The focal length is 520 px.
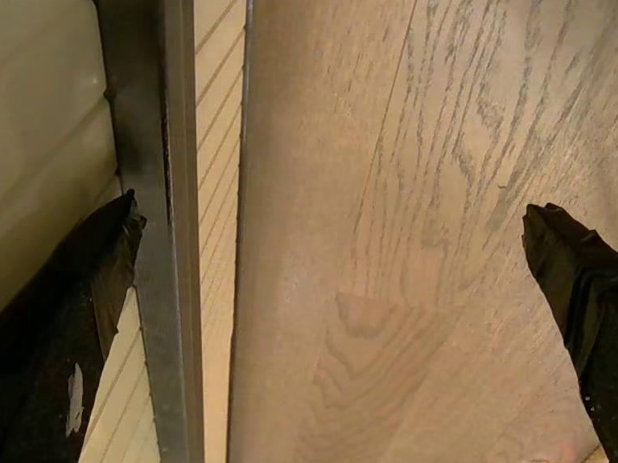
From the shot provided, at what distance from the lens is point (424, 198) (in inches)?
17.70

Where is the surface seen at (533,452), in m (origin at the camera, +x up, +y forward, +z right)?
(-0.296, 0.706, 0.300)

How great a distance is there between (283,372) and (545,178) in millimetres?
386

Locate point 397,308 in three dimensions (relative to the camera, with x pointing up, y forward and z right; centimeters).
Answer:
(-7.9, 54.6, 9.1)

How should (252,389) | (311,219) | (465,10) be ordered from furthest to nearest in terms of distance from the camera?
(252,389)
(311,219)
(465,10)

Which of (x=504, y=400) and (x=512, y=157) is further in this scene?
(x=504, y=400)

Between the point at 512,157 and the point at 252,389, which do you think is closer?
the point at 512,157

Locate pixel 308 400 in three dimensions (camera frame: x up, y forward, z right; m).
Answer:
(-0.223, 0.689, -0.001)

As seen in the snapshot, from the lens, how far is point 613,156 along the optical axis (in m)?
0.404

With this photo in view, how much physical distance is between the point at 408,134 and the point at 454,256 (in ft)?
0.455

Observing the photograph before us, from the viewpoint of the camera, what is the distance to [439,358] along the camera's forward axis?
59.4 centimetres

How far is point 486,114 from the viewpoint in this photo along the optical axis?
393 millimetres

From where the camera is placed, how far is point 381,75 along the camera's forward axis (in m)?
0.383

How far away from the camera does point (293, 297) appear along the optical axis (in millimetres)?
558

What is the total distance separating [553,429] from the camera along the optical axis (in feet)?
2.171

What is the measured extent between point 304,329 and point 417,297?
0.134m

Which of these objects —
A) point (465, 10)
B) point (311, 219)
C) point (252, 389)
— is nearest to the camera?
point (465, 10)

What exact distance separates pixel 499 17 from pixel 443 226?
0.181 metres

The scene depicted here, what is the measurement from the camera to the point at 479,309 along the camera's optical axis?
1.751 ft

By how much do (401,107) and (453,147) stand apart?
5.4 cm

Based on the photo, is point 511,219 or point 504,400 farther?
point 504,400

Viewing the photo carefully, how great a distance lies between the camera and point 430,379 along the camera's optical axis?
625mm

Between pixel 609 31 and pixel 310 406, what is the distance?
54.0 cm
